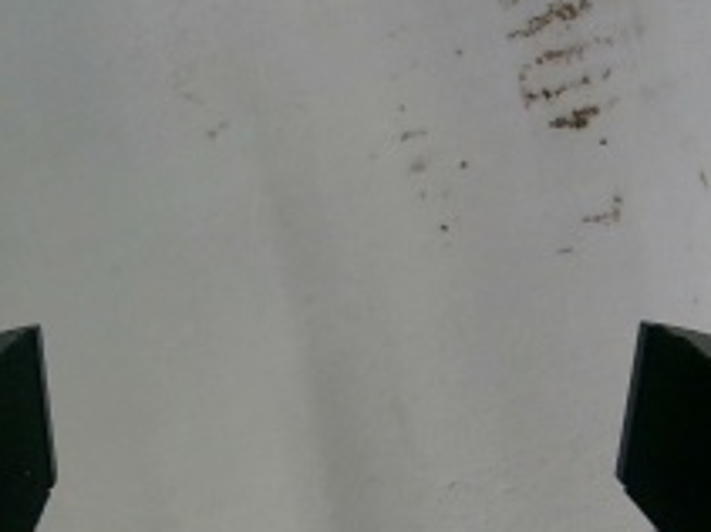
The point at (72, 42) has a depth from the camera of 240 mm.
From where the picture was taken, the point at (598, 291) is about 259 mm away.
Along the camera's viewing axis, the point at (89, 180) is 241 mm out.
